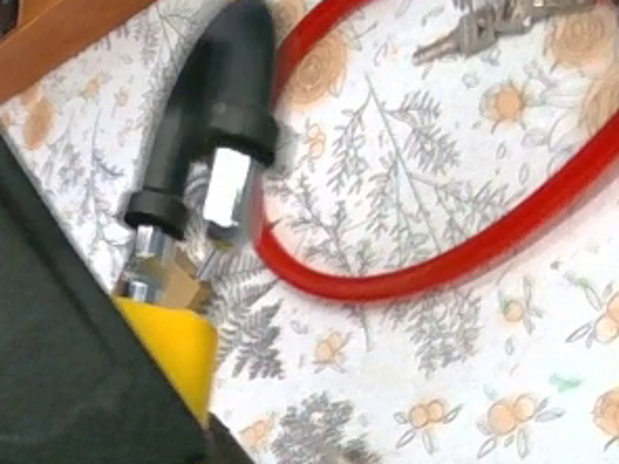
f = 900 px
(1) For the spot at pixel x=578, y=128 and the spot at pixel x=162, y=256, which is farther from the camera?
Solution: The spot at pixel x=578, y=128.
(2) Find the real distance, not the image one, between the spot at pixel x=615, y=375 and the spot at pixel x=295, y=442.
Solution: 14.7 cm.
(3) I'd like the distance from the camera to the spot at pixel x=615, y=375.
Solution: 35.3 cm.
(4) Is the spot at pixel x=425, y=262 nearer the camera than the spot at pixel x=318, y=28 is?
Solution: Yes.
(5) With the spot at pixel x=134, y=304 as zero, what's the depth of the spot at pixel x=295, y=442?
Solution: 31.6 cm.
